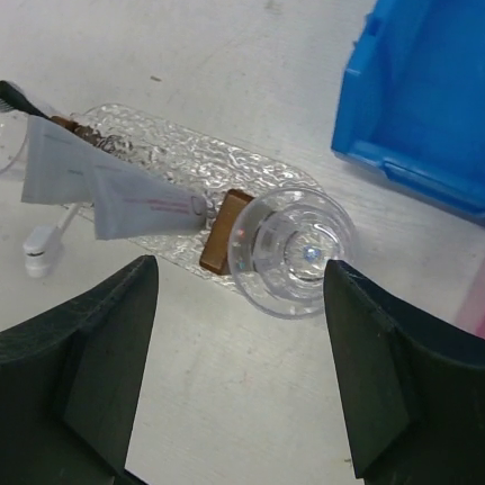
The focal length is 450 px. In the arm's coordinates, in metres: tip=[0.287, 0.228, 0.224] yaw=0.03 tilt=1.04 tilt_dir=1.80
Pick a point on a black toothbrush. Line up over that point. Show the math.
Black toothbrush: pixel (8, 93)
Going straight down, the gripper lands at: (330, 272)
Offset right in the picture ~ -0.144 m
Offset up in the picture ~ 0.094 m
Picture right, in the arm's axes = (cos(yaw), sin(yaw)) = (cos(0.03), sin(0.03)) = (1.000, 0.030)
Picture up, in the arm's axes = (-sin(yaw), cos(yaw)) = (-0.030, 1.000)
Move = offset right * picture right + offset up * picture up = -0.144 * (1.000, 0.030) + 0.094 * (-0.030, 1.000) = (-0.147, 0.090) m
Target = tip + move = (0.287, 0.228) + (-0.147, 0.090) = (0.140, 0.318) m
Distance to move = sqrt((-0.147)**2 + 0.090**2) = 0.172 m
Lined up before moving (within 0.02 m)? 0.172 >= 0.02, so no
